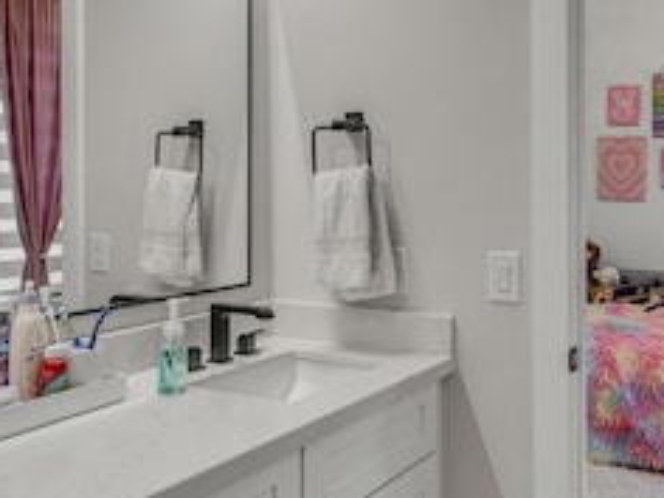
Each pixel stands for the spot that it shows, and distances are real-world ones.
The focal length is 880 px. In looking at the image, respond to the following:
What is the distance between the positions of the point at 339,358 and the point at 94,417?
0.69m

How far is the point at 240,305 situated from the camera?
2.21 meters

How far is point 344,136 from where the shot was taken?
2275mm

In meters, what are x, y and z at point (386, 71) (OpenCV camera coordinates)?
(0.14, -0.45, 2.19)

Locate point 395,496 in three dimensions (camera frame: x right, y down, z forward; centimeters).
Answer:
(14, 52, 191)

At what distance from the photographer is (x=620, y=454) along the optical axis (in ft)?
12.3

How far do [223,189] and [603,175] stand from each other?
3.64 meters

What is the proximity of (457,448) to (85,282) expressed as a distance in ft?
3.14

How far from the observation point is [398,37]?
85.3 inches

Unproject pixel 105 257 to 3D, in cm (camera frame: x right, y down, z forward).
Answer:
(-50, 1, 197)

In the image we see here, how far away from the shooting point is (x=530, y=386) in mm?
2042

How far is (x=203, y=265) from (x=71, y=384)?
636mm

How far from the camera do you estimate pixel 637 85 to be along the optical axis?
5.18 m

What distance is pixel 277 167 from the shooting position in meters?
2.41

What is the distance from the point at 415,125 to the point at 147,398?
907 mm

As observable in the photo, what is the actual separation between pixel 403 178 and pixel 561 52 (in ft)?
1.62

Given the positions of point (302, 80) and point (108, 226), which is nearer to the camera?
point (108, 226)

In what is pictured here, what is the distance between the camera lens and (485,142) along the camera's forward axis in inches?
81.2

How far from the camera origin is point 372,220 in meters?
2.18
